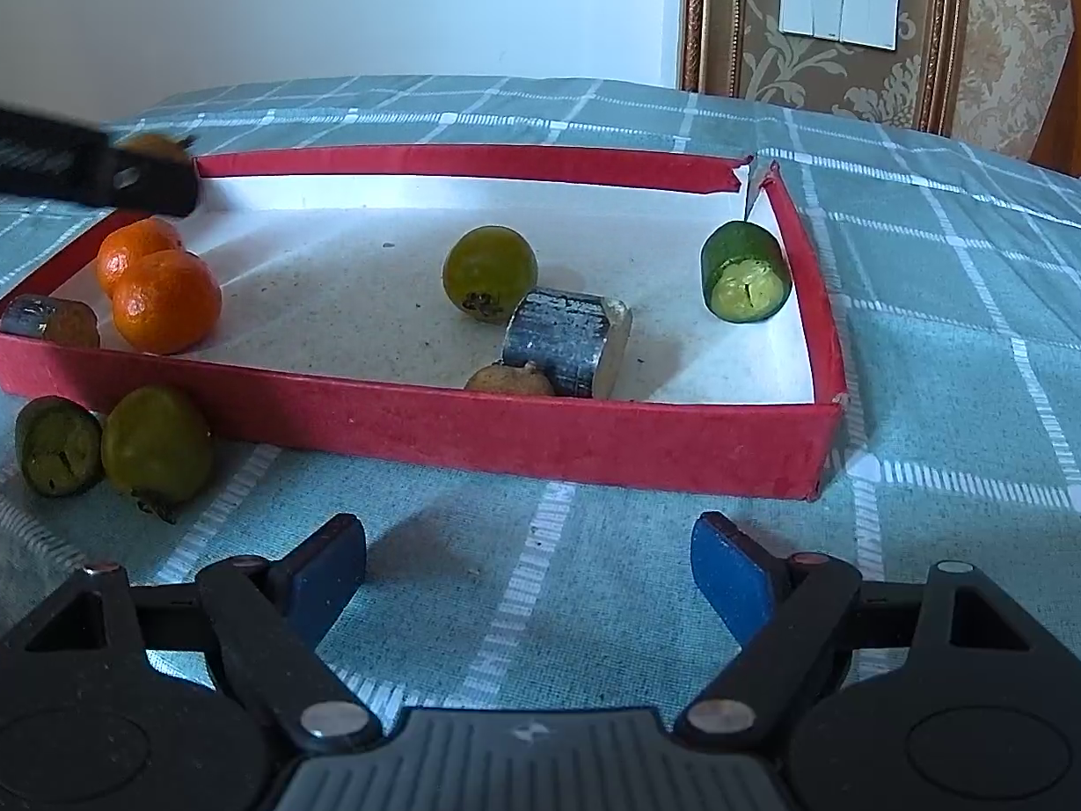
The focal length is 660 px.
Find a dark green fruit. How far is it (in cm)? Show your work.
Position in the image: (489, 272)
Opposite edges: (459, 309), (519, 234)
Size in the image = √((519 − 459)² + (309 − 234)²) = 96 px
Actual size ≈ 3.5 cm
Depth = focal length × actual size / size in the image = 660 × 3.5 / 96 = 24.1 cm
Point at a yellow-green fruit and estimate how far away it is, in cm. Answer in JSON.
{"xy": [157, 442], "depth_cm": 16.0}
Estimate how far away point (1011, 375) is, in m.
0.219
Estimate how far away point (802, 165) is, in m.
0.409
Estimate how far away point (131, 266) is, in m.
0.222
